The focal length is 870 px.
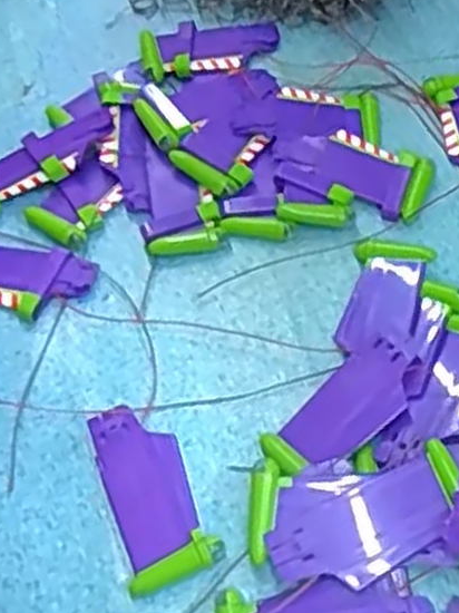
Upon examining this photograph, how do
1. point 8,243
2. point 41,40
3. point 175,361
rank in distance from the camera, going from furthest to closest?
point 41,40 → point 8,243 → point 175,361

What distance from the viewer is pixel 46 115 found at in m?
0.549

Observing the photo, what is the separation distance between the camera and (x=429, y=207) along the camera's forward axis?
485 millimetres

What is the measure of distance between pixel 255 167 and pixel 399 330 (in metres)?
0.132

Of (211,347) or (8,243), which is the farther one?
(8,243)

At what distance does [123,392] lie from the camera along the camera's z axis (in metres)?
0.454

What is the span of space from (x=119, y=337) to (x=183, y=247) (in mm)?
61

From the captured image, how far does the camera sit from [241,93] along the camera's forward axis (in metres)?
0.526

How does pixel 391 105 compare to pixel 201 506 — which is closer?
pixel 201 506

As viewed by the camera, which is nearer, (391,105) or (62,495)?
(62,495)

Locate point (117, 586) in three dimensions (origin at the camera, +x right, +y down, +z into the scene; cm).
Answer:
(-4.9, 12.2, 40.9)

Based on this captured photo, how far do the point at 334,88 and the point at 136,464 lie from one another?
0.260 metres

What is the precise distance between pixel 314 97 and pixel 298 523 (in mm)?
258

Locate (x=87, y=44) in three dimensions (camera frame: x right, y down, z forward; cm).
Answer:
(-9.8, -18.0, 58.7)

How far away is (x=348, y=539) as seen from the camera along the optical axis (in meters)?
0.384

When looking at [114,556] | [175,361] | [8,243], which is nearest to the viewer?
[114,556]

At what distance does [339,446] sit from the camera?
417mm

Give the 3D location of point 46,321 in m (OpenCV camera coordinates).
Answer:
(-0.097, 0.007, 0.475)

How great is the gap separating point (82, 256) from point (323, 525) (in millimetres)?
200

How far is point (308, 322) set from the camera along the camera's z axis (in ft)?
1.522

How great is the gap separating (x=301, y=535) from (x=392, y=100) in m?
0.273

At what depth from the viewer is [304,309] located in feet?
1.534

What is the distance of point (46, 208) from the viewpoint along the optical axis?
513 millimetres
